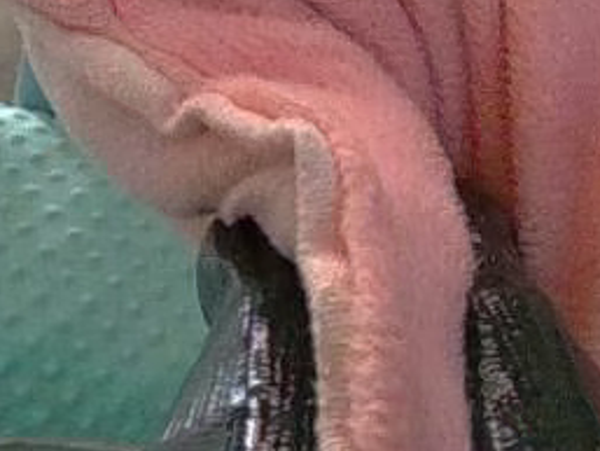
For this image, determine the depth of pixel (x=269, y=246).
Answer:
7.9 cm
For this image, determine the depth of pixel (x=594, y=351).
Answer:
9.1 cm
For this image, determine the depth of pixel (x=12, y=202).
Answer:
51.2 cm
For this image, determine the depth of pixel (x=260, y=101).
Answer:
8.0 cm
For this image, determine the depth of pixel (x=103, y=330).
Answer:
50.0 cm
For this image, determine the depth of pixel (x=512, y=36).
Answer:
9.7 cm
